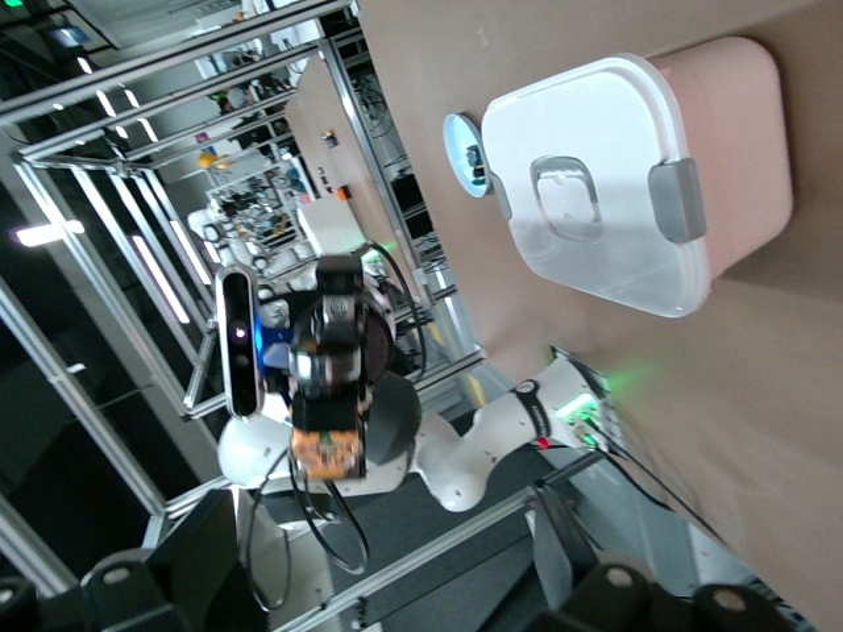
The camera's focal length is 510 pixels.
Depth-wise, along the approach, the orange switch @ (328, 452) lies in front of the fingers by 8 inches.
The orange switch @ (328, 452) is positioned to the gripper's left.
